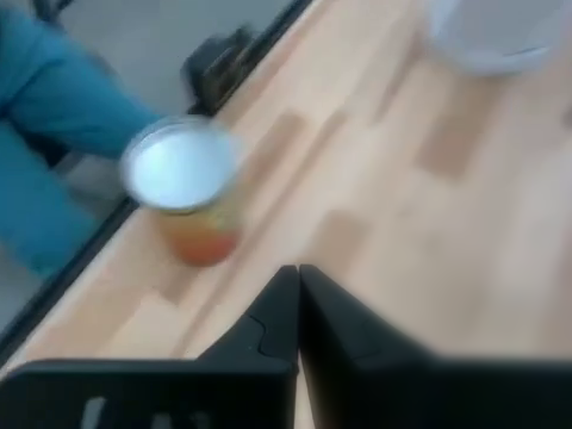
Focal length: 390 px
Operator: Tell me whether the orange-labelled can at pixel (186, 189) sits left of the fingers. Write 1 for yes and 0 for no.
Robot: 1
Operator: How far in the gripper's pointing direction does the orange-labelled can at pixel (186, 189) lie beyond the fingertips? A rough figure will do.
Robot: Approx. 5 inches
